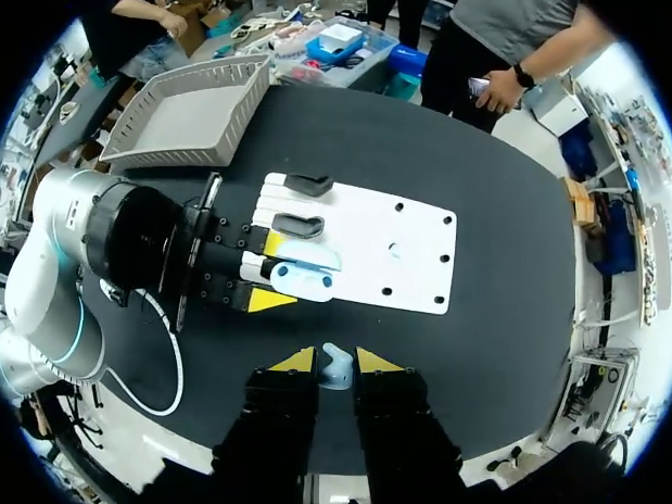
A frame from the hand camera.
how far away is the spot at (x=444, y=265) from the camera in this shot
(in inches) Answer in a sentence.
In this image, the depth of the spot at (x=444, y=265) is roughly 12.2 inches.
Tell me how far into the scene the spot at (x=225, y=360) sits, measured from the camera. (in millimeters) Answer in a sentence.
The spot at (x=225, y=360) lies at roughly 279 millimeters from the camera.
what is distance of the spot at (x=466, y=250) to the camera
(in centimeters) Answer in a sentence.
The spot at (x=466, y=250) appears at a camera distance of 32.4 centimeters.
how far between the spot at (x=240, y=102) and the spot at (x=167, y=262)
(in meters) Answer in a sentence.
The Euclidean distance from the spot at (x=240, y=102) to the spot at (x=167, y=262) measures 0.268 meters.
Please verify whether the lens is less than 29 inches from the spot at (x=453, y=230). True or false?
true
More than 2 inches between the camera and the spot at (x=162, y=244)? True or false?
true
